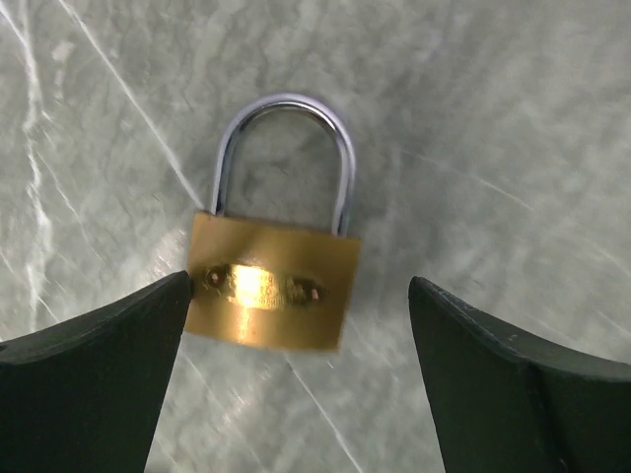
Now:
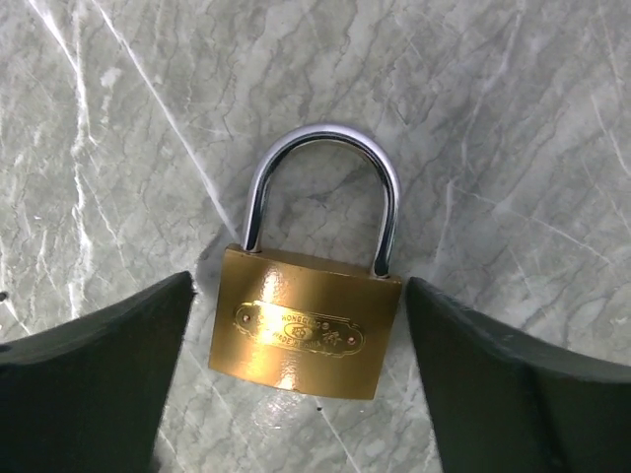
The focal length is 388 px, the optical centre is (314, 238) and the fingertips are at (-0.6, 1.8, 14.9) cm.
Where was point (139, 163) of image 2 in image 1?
[98, 137]
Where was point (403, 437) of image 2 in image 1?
[370, 385]
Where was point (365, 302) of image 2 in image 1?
[327, 260]
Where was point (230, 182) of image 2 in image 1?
[192, 153]
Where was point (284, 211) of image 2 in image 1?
[247, 179]
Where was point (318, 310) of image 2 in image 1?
[284, 269]
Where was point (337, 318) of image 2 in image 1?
[302, 276]
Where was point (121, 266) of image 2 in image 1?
[85, 244]
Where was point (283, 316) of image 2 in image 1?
[251, 276]
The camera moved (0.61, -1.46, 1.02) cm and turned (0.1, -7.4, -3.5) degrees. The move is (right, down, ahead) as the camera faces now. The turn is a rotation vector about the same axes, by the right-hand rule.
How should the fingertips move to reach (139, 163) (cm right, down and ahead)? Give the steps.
Match in image 1: (98, 137)
Lens distortion: small
Corrected for the turn = (98, 137) rotated by (-0.1, 7.4, 3.5) degrees = (166, 133)
Shift in y = 133 - 163 = -30 px
Pixels from centre = 133 - 238 = -105 px
Depth = (focal length × move down - pixels from centre × move ahead) / shift = (388 × (-1.46) - (-105) × 1.02) / (-30) = (-566.48 - (-107.1)) / (-30) = -459.38 / (-30) = 15.3 cm
Right of the camera = (x - centre x) × depth / focal length = (139 - 314) × 15.3 / 388 = -6.9 cm
Down from the camera = (y - centre y) × depth / focal length = (163 - 238) × 15.3 / 388 = -3.0 cm
From the fingertips = (right, down, depth) - fingertips = (-6.9, -3.0, 15.3) - (-0.6, 1.8, 14.9) = (-6.3, -4.8, 0.4) cm
Between the fingers? no
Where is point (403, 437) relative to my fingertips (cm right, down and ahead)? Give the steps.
Match in image 1: (370, 385)
Lens distortion: small
Corrected for the turn = (370, 385) rotated by (-0.1, 7.4, 3.5) degrees = (413, 394)
Shift in y = 394 - 437 = -43 px
Pixels from centre = 394 - 238 = 156 px
Depth = (focal length × move down - pixels from centre × move ahead) / shift = (388 × (-1.46) - 156 × 1.02) / (-43) = (-566.48 - 159.12) / (-43) = -725.6 / (-43) = 16.9 cm
Right of the camera = (x - centre x) × depth / focal length = (403 - 314) × 16.9 / 388 = 3.9 cm
Down from the camera = (y - centre y) × depth / focal length = (437 - 238) × 16.9 / 388 = 8.7 cm
From the fingertips = (right, down, depth) - fingertips = (3.9, 8.7, 16.9) - (-0.6, 1.8, 14.9) = (4.5, 6.9, 2.0) cm
Between the fingers? no
